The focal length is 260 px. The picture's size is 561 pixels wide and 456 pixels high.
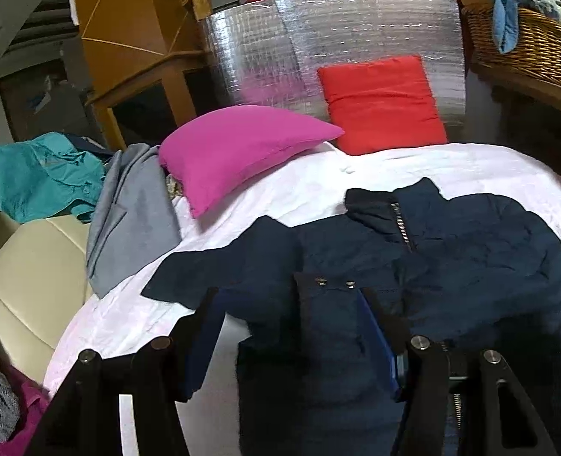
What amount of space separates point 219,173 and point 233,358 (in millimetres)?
349

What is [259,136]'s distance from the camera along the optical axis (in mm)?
540

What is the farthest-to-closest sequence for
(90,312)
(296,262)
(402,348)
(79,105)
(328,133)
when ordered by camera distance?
(79,105) > (328,133) > (90,312) > (296,262) > (402,348)

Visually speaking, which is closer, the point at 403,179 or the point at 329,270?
the point at 329,270

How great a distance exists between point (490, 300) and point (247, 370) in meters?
0.298

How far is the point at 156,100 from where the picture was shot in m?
0.790

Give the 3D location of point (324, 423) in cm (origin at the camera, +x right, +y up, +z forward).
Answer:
(4.1, -19.1, 20.2)

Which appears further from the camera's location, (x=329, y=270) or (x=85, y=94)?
(x=85, y=94)

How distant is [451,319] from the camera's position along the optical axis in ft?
0.767

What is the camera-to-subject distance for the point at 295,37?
2.578ft

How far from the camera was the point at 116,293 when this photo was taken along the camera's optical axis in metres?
0.475

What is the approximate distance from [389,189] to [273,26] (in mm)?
747

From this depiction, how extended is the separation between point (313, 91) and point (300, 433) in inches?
40.56

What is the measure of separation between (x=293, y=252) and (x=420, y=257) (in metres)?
0.183

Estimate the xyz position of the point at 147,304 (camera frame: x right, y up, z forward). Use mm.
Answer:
(-247, -142, 428)

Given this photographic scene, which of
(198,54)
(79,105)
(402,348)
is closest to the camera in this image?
(402,348)

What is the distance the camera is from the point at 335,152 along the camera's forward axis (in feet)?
2.213

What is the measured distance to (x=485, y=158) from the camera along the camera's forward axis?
552mm

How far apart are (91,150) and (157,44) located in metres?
0.420

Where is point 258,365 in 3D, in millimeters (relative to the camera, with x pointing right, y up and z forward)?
(-26, -161, 277)

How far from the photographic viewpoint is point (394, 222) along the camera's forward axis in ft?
1.283

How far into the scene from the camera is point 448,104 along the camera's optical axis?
828 mm

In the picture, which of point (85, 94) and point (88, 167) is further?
point (85, 94)
